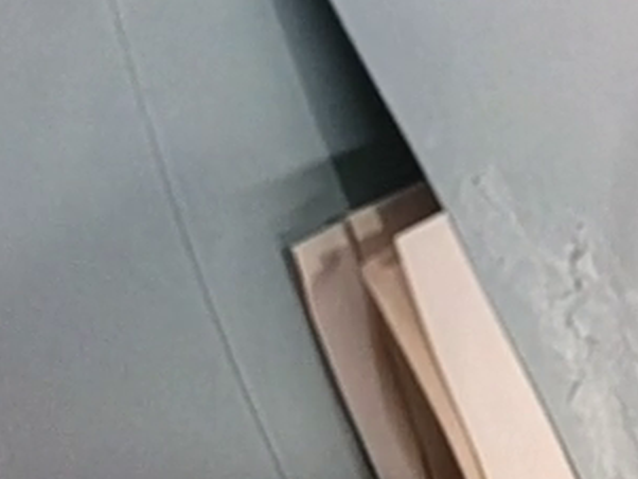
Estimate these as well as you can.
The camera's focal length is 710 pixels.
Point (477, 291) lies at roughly 9.6 cm from the camera.
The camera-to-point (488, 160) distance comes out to 10.0 cm.
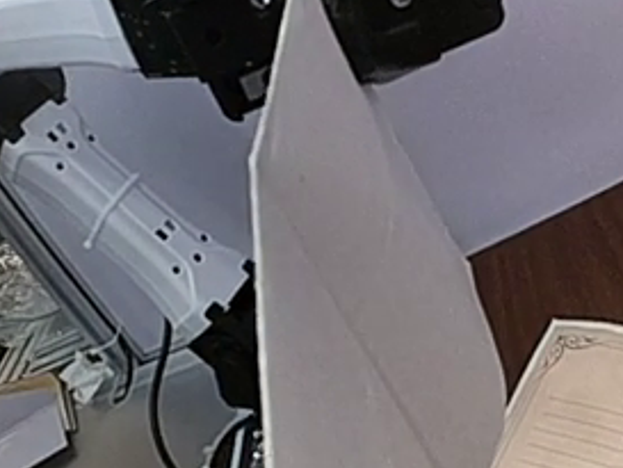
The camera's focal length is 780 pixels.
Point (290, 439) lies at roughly 7.9 cm from the camera.
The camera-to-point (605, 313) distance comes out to 55.4 cm.
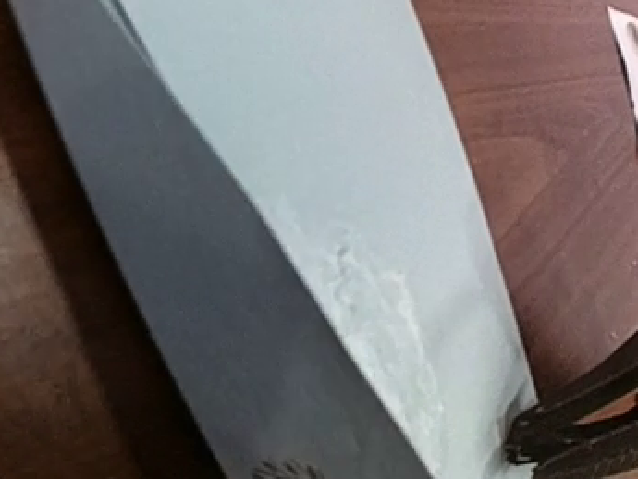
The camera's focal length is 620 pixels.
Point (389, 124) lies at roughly 15.8 cm from the camera.
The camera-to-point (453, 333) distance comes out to 16.7 cm.
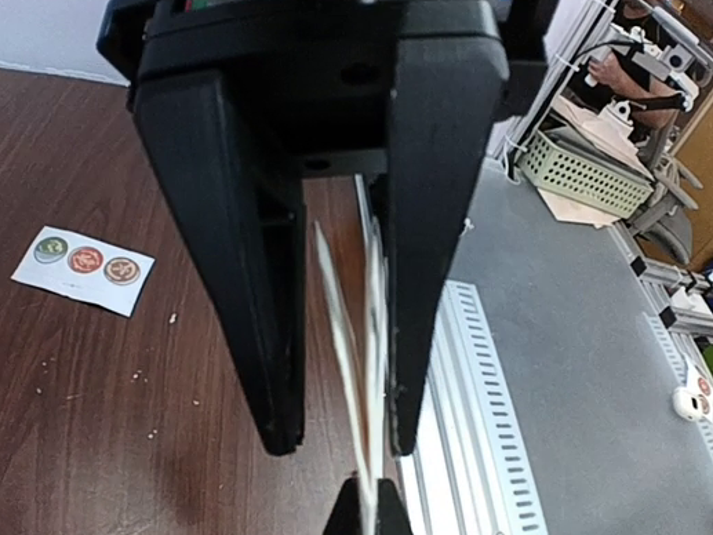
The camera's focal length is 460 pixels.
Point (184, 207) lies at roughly 8.2 cm from the camera.
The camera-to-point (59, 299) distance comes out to 32.6 cm.
